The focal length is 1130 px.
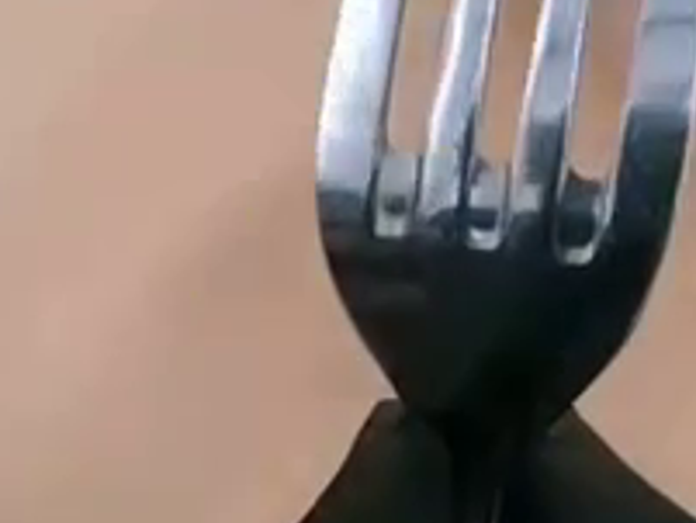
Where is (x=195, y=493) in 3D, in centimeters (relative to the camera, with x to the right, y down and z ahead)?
(-3.4, 5.2, 25.4)

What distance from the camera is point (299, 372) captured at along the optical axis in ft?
0.890

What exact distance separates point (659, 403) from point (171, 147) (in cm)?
15.2

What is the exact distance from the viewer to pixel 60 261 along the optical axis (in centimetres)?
25.3

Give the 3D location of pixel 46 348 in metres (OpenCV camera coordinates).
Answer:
(-0.066, 0.019, 0.248)

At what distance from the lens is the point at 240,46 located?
28.4 centimetres

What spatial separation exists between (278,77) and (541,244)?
200mm

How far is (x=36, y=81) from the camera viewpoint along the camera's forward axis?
260 mm

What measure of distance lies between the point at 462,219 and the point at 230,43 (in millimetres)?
196

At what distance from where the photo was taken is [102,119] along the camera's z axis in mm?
265

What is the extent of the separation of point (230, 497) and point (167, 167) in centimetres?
7.9

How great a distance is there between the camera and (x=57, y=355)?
24.8 centimetres

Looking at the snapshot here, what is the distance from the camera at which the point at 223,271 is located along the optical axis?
26.9 centimetres

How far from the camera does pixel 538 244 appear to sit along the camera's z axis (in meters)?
0.096

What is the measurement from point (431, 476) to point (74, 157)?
0.631ft

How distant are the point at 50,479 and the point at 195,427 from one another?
0.034m

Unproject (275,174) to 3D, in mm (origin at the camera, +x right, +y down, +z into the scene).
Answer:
(-18, -22, 280)

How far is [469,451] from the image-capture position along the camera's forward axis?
0.093 m
